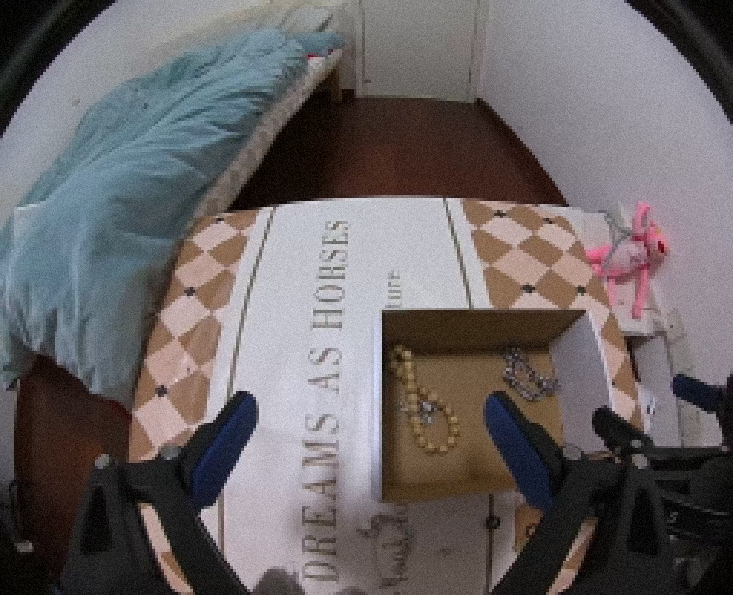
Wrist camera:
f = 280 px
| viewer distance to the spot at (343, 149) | 1.196 m |
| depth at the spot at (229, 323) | 0.254 m |
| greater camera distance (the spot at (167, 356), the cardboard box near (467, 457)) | the spot at (167, 356) |
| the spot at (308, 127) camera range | 1.355 m |
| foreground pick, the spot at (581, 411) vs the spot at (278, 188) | the spot at (581, 411) |
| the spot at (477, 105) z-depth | 1.623 m |
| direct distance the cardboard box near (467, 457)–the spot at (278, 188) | 1.150 m |
